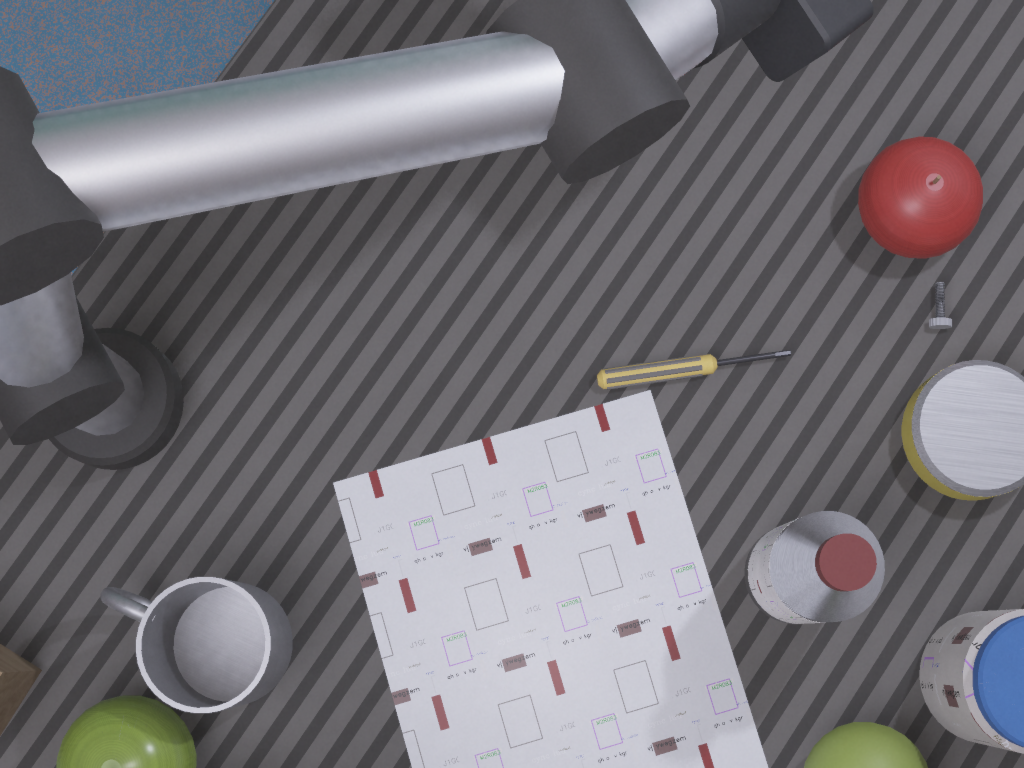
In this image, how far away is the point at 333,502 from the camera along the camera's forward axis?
39.16 inches

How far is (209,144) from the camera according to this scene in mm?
623

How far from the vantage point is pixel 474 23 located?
1.045 m

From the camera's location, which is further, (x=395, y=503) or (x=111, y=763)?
(x=395, y=503)

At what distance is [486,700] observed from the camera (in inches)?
38.37

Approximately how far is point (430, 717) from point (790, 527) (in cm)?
26.0

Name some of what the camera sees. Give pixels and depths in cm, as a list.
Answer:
- mug (208,642): 97.7 cm
- bottle (815,569): 84.2 cm

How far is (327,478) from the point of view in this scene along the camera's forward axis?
3.271ft

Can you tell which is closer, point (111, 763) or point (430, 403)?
point (111, 763)

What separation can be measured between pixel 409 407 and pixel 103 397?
224mm

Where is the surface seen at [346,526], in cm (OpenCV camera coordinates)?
(-10.4, 9.0, 99.2)

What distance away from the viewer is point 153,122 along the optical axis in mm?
618

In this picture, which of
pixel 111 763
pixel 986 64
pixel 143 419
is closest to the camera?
pixel 111 763

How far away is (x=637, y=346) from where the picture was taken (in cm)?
101.0

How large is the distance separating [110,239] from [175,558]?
8.34 inches

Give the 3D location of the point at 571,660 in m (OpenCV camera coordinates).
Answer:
(0.037, 0.172, 0.978)

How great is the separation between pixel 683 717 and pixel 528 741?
0.097 metres

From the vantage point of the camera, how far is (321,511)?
0.994m
